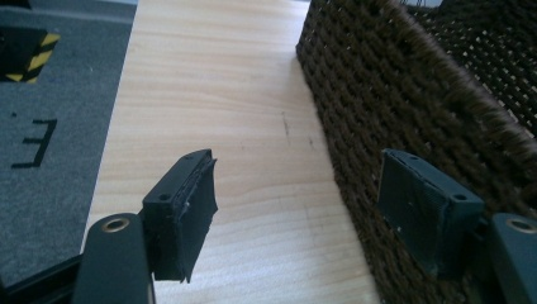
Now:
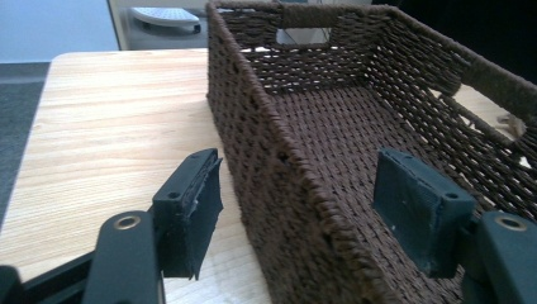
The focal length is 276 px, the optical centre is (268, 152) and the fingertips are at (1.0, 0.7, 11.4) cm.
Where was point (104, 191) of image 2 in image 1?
[198, 124]
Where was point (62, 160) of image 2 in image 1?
[156, 86]
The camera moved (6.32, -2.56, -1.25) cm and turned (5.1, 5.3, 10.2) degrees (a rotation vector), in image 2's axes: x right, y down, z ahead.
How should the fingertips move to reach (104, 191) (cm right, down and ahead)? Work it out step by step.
Same point in image 1: (198, 124)
Lens distortion: small
Corrected for the turn = (198, 124) rotated by (-5.1, -5.3, -10.2) degrees = (169, 164)
Shift in x = 169 - 104 = 65 px
Pixels from centre = 169 - 268 = -99 px
Depth = (focal length * move right - pixels from centre * move ahead) / shift = (276 * 6.32 - (-99) * (-1.25)) / 65 = (1744.32 - 123.75) / 65 = 1620.57 / 65 = 24.9 cm
Right of the camera: about -15.0 cm
Down from the camera: about 3.6 cm
From the fingertips = (right, down, depth) - fingertips = (-15.0, 3.6, 24.9) - (1.0, 0.7, 11.4) = (-16.0, 2.9, 13.5) cm
Between the fingers? no
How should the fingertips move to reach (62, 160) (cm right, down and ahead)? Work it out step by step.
Same point in image 1: (156, 86)
Lens distortion: small
Corrected for the turn = (156, 86) rotated by (-5.1, -5.3, -10.2) degrees = (119, 133)
Shift in x = 119 - 62 = 57 px
Pixels from centre = 119 - 268 = -149 px
Depth = (focal length * move right - pixels from centre * move ahead) / shift = (276 * 6.32 - (-149) * (-1.25)) / 57 = (1744.32 - 186.25) / 57 = 1558.07 / 57 = 27.3 cm
Right of the camera: about -20.7 cm
Down from the camera: about 0.8 cm
From the fingertips = (right, down, depth) - fingertips = (-20.7, 0.8, 27.3) - (1.0, 0.7, 11.4) = (-21.7, 0.1, 15.9) cm
Between the fingers? no
